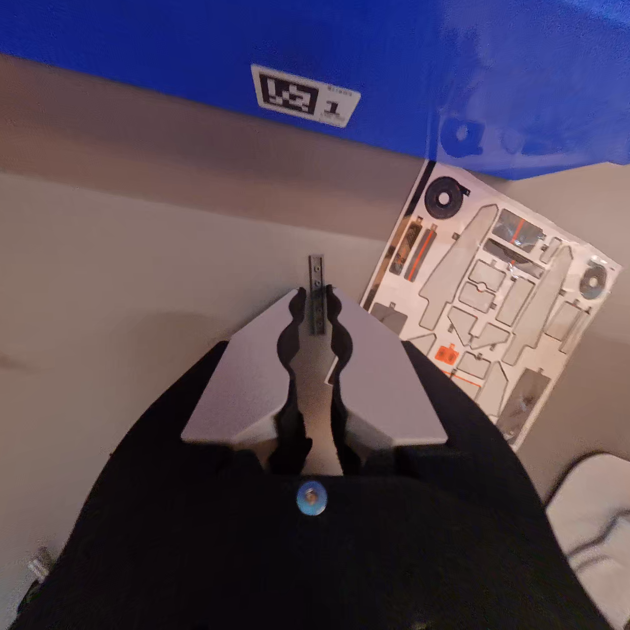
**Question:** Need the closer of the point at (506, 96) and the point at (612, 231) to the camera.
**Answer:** the point at (506, 96)

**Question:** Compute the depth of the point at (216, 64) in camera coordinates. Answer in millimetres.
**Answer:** 93 mm

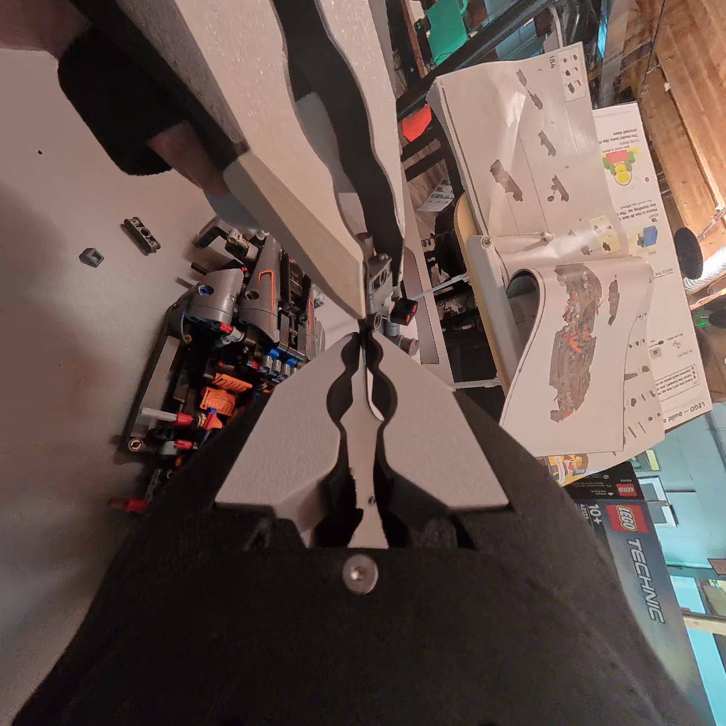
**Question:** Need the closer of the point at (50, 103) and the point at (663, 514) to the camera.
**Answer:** the point at (50, 103)

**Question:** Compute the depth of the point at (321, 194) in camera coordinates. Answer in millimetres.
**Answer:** 89 mm

